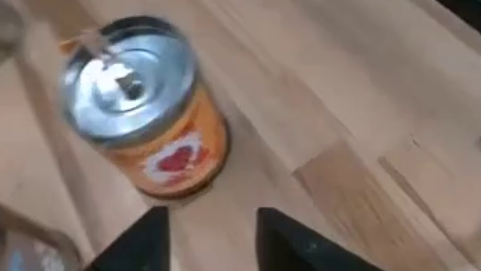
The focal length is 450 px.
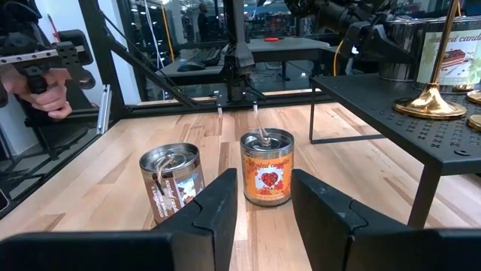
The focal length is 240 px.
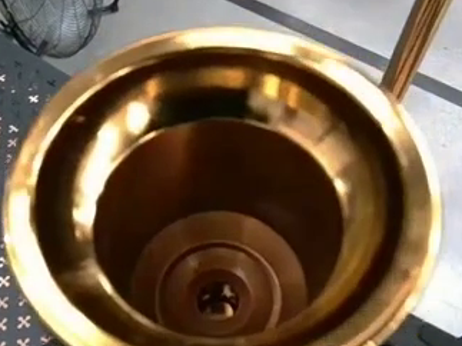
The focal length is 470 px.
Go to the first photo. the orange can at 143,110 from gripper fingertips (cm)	12.1
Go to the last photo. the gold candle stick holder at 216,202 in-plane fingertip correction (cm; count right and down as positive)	(-0.6, -2.4)
